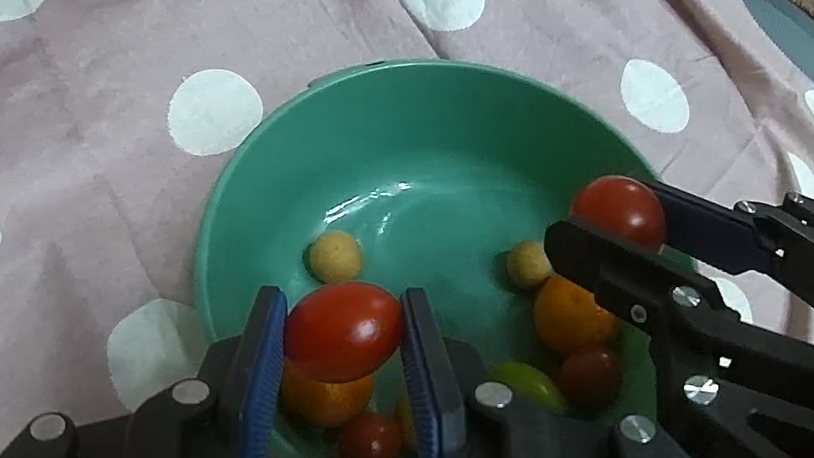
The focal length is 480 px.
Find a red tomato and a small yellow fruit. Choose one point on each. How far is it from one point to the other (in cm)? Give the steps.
Red tomato: pixel (344, 328), depth: about 10.8 cm
Small yellow fruit: pixel (336, 258), depth: about 23.4 cm
Offset across the image: about 0.6 cm
Depth offset = 23.4 - 10.8 = 12.6 cm
Distance = sqrt(offset across the image^2 + depth offset^2) = sqrt(0.6^2 + 12.6^2) = 12.6 cm
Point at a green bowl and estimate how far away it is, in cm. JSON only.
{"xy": [440, 162], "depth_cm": 27.3}
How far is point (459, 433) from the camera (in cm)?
7.1
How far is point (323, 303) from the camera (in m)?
0.112
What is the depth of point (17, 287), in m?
0.219
